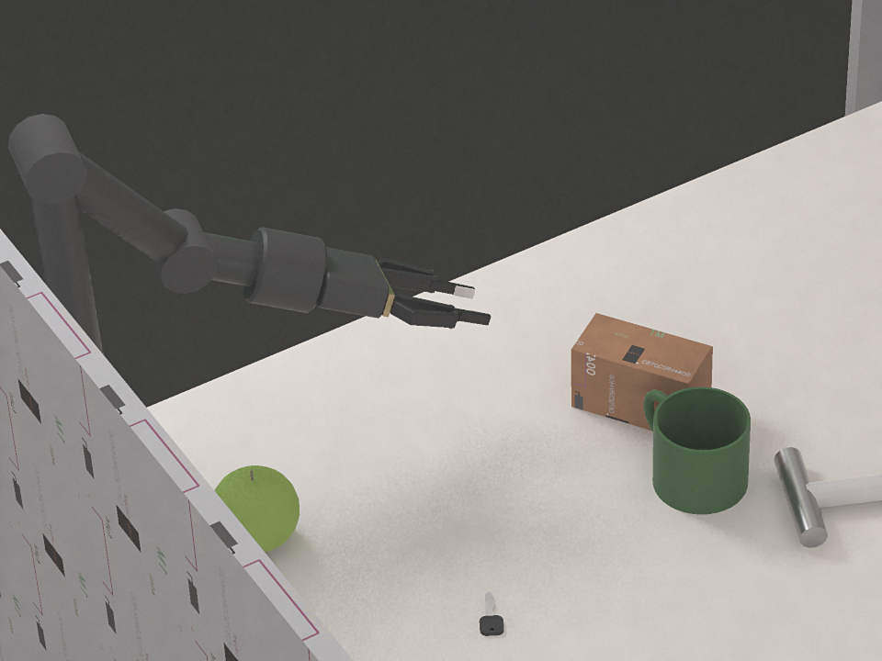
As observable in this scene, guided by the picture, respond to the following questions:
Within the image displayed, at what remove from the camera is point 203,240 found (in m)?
2.934

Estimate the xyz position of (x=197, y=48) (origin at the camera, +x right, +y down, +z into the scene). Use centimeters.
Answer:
(-39.4, -45.7, 517.9)

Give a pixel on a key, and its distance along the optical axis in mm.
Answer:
[491, 620], 2921 mm

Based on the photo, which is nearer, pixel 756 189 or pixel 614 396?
pixel 614 396

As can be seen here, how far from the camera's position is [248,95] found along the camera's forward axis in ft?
16.655

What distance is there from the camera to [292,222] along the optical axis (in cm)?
483.1

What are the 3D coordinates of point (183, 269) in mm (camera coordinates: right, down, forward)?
(-236, -56, 2930)

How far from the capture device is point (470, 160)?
493.3 cm

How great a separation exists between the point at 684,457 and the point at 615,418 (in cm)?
15.8

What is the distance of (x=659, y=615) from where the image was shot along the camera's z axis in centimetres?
292.4

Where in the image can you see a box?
(632, 368)

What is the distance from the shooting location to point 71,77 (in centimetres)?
512.9

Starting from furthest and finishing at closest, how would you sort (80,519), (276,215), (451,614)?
(276,215)
(451,614)
(80,519)

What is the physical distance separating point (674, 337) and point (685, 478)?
6.61 inches

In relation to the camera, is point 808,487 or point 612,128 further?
point 612,128

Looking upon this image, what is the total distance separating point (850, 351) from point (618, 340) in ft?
0.830

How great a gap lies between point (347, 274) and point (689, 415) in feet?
1.181

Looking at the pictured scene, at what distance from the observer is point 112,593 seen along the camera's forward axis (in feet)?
8.527

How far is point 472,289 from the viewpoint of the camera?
10.070 ft
